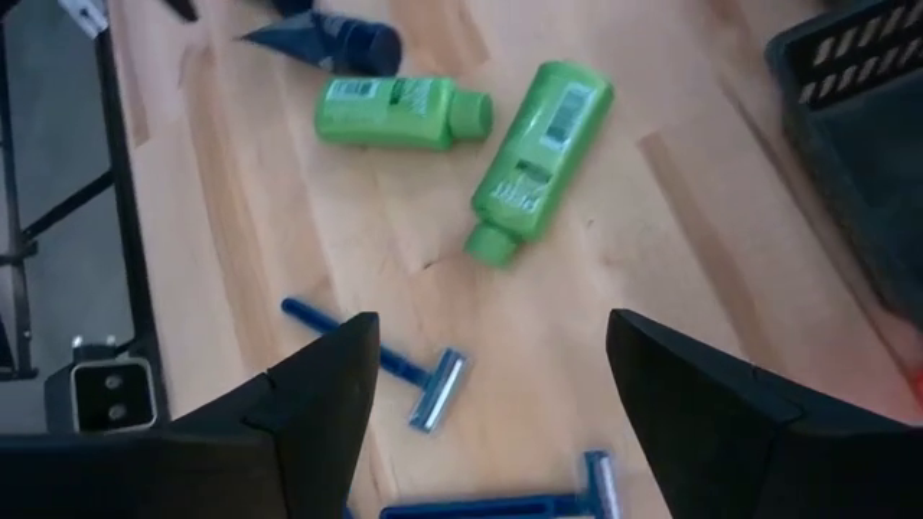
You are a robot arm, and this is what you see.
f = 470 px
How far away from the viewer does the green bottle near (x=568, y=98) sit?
20.8 centimeters

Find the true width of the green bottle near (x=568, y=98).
3.4 centimeters

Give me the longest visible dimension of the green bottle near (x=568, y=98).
9.8 centimeters

